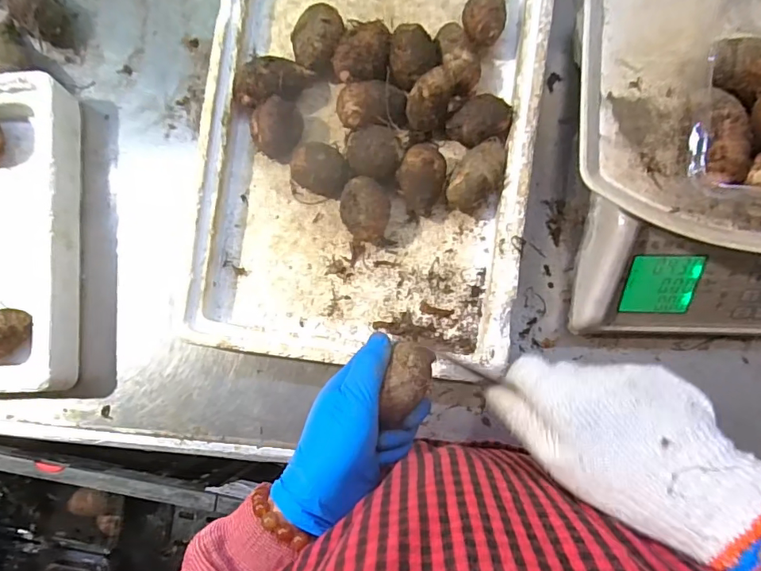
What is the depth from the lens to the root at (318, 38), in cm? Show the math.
Edge pixels: (329, 4), (303, 67)
Actual size across the view ≈ 6.2 cm
Size in pixels = √((329 − 303)² + (67 − 4)²) = 68 px
Focal length ≈ 490 px
Depth = focal length × actual size ÷ size in pixels = 490 × 6.2 ÷ 68 = 44.7 cm
